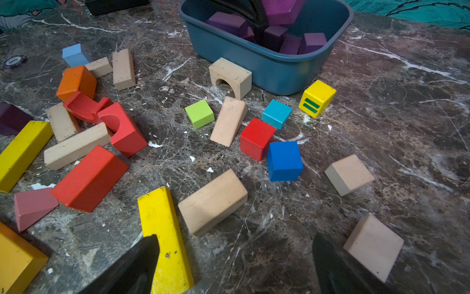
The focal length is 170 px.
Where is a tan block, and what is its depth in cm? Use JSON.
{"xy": [219, 198], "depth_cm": 15.1}
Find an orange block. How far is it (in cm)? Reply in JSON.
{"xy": [79, 80], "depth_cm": 24.6}
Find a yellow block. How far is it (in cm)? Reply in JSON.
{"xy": [173, 281], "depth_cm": 13.4}
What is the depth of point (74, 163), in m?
0.212
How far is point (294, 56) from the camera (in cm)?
18.5
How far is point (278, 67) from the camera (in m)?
0.204
